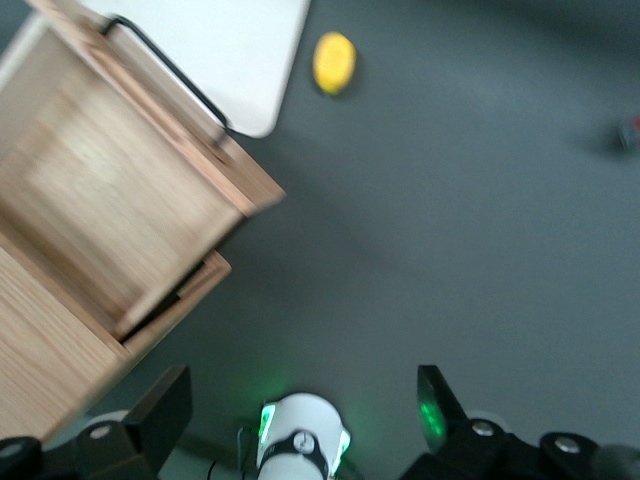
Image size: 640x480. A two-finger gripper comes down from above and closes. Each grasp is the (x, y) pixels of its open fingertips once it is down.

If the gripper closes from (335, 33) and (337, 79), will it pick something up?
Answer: No

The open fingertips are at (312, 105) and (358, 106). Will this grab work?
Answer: No

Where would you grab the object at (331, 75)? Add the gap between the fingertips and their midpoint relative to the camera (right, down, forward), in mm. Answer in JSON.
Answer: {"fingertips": [[313, 67], [359, 67]], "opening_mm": 73, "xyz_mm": [18, -270, 598]}

